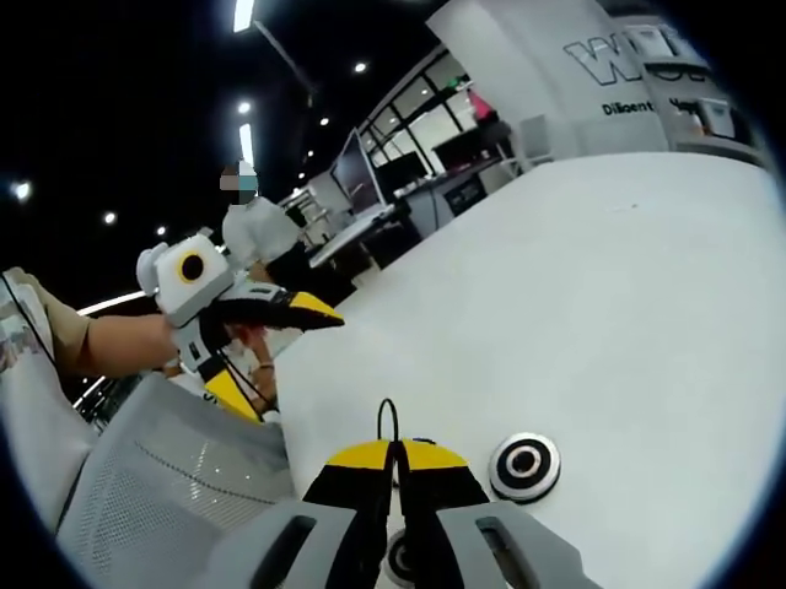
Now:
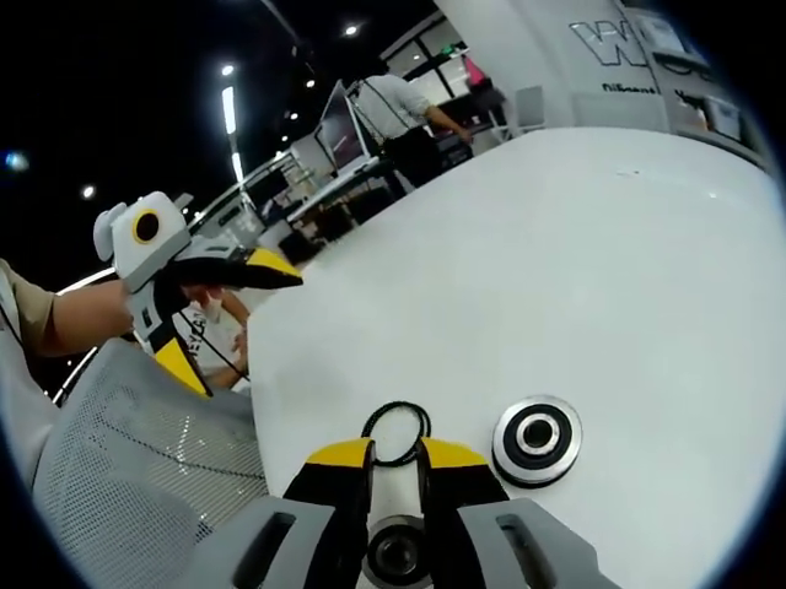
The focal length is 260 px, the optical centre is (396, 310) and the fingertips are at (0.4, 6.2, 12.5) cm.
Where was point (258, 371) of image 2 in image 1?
[288, 404]
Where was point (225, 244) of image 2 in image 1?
[268, 287]
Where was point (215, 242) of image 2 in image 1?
[258, 285]
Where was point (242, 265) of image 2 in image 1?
[285, 307]
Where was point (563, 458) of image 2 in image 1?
[544, 479]
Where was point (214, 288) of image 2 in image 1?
[257, 327]
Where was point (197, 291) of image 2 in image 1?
[239, 329]
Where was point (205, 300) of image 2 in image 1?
[247, 337]
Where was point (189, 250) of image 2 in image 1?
[233, 291]
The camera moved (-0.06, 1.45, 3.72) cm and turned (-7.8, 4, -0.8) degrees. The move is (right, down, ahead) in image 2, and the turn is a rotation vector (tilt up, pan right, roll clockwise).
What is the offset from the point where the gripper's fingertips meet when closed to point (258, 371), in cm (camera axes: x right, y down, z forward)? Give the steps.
Same point in image 1: (288, 404)
Lens distortion: too large to triangulate
Depth by eye ≈ 28.6 cm
Right of the camera ≈ -17.2 cm
Down from the camera ≈ 7.6 cm
From the fingertips = (right, down, depth) - fingertips = (-17.2, 7.6, 28.6) - (0.4, 6.2, 12.5) = (-17.6, 1.4, 16.1) cm
Between the fingers? no
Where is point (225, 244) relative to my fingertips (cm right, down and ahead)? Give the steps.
Same point in image 1: (268, 287)
Lens distortion: too large to triangulate
Depth by eye ≈ 18.4 cm
Right of the camera ≈ -14.8 cm
Down from the camera ≈ -5.7 cm
From the fingertips = (right, down, depth) - fingertips = (-14.8, -5.7, 18.4) - (0.4, 6.2, 12.5) = (-15.2, -11.9, 5.9) cm
Between the fingers? no
